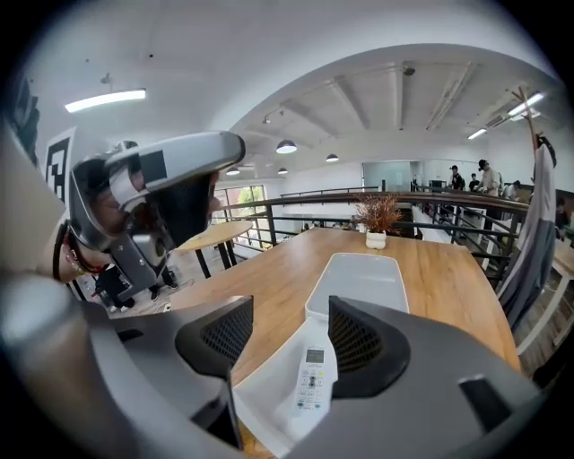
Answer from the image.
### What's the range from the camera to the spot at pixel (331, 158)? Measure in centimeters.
494.6 centimeters

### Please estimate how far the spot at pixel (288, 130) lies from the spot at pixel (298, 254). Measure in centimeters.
499.0 centimeters

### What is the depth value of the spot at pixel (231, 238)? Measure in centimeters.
115.5 centimeters

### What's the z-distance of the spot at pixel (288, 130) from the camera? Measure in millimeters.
4099 millimeters

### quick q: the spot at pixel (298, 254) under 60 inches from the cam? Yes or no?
Yes

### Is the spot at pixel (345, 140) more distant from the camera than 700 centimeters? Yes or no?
No

